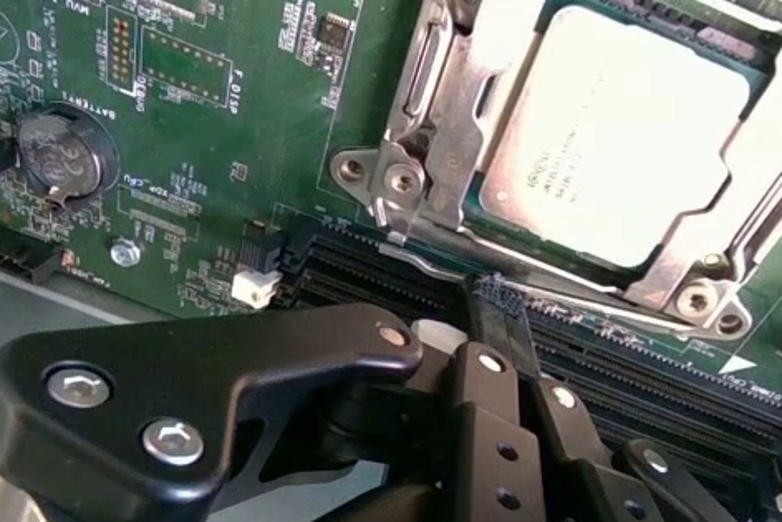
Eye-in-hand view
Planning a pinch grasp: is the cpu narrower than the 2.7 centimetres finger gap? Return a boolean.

False

